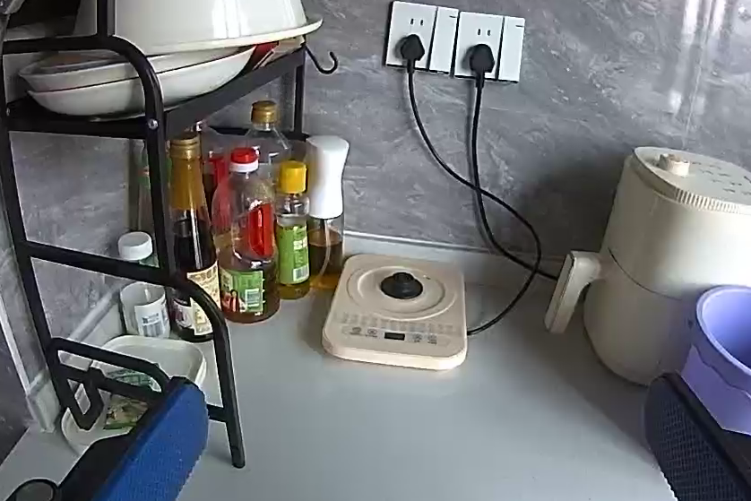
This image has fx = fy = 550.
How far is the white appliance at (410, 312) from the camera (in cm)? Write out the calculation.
Physical size: about 16.9 cm
Opposite edges: (331, 304), (465, 319)
Size in the image = sqrt((465 - 331)^2 + (319 - 304)^2) = 135 px
Depth = focal length * physical size / size in the image = 550 * 16.9 / 135 = 68.9 cm
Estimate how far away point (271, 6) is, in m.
0.379
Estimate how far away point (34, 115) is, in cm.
35.1
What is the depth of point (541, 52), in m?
0.694
